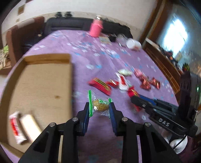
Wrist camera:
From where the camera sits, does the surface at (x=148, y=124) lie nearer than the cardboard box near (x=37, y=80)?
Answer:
yes
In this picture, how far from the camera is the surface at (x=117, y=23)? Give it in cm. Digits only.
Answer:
124.0
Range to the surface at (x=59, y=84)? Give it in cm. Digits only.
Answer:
19.3
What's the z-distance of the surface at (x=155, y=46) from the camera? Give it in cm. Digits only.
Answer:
100.8
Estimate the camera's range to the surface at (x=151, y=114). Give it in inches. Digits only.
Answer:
4.0
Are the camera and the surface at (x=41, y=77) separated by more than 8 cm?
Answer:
yes
